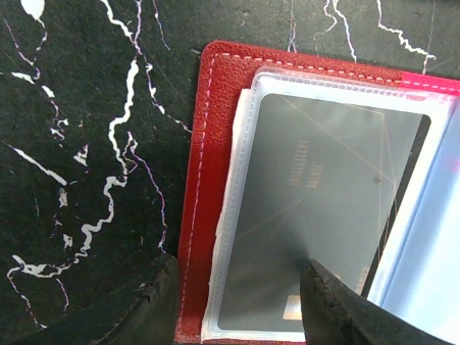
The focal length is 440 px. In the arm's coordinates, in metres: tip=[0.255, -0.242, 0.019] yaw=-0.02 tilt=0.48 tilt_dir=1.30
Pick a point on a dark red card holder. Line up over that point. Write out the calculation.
Dark red card holder: at (233, 61)
Spot straight below the gripper: (237, 267)
Error right in the picture ≈ -0.001 m
Error up in the picture ≈ 0.066 m
Picture right, in the arm's axes = (cos(yaw), sin(yaw)) = (cos(-0.02), sin(-0.02)) = (1.000, -0.020)
Picture up, in the arm's axes = (-sin(yaw), cos(yaw)) = (0.020, 1.000)
Move = error right · picture right + error up · picture up = -0.001 · (1.000, -0.020) + 0.066 · (0.020, 1.000) = (0.000, 0.066) m
New position = tip + move = (0.255, -0.242) + (0.000, 0.066) = (0.255, -0.176) m
Distance to move = √(0.000² + 0.066²) = 0.066 m
Lined up before moving (within 0.02 m)? 0.066 ≥ 0.02, so no
